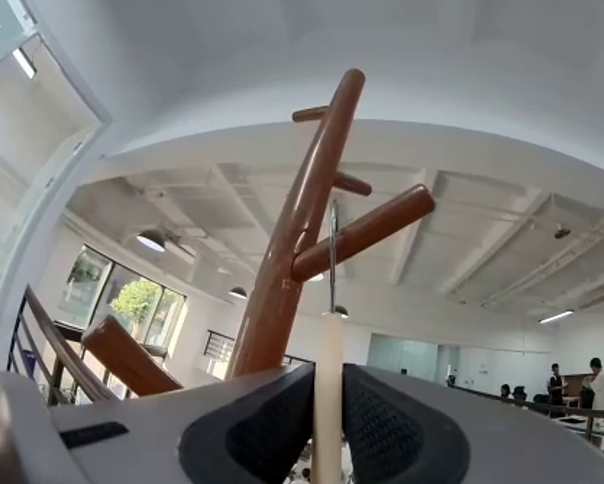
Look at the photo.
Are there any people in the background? Yes, on the right.
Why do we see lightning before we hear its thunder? Light travels much faster than sound, so the flash reaches us first.
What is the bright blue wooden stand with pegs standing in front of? The wooden stand with pegs is brown, not bright blue, and it stands in front of a white-walled room with windows.
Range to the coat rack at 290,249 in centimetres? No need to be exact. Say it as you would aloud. Fifteen centimetres
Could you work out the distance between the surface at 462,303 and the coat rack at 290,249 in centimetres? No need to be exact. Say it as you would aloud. Six hundred seventy centimetres
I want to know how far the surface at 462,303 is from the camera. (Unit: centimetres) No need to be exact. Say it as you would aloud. Four hundred ninety-two centimetres
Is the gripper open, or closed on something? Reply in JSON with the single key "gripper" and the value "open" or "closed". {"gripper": "closed"}
